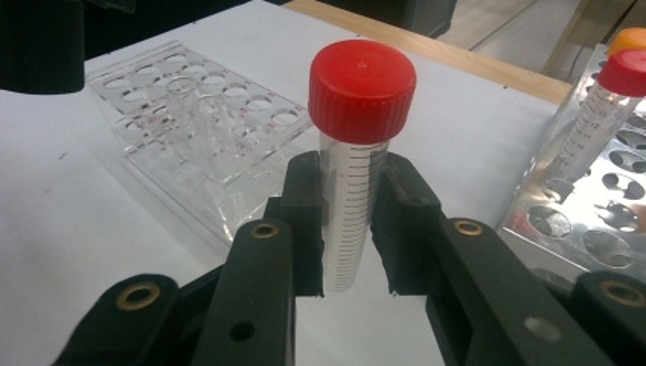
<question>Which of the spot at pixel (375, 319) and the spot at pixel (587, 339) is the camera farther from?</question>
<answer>The spot at pixel (375, 319).</answer>
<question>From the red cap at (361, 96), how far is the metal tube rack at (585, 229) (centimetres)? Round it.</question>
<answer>15 centimetres.</answer>
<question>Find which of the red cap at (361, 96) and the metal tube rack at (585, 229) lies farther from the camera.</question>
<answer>The metal tube rack.</answer>
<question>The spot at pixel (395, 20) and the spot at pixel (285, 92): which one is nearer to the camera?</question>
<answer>The spot at pixel (285, 92).</answer>
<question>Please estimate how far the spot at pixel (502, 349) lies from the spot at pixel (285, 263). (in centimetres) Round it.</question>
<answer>4 centimetres.</answer>
